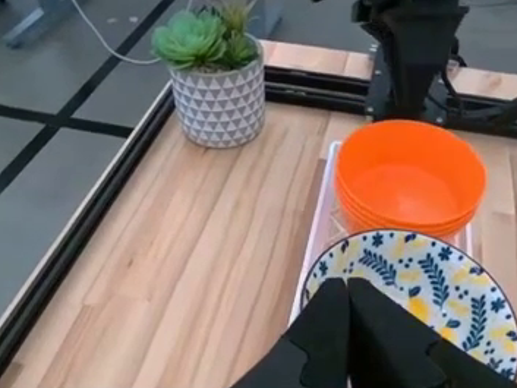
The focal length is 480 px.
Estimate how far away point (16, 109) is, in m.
2.202
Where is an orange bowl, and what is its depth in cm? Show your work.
Pixel: (410, 174)
Endpoints: (338, 167), (485, 184)
Apparent span = √((485 - 338)² + (184 - 167)²) = 148 px
Real span ≈ 11.8 cm
Distance from the camera = focal length × real span / apparent span = 480 × 11.8 / 148 = 38.3 cm
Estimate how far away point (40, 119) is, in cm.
215.6
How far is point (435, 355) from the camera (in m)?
0.069
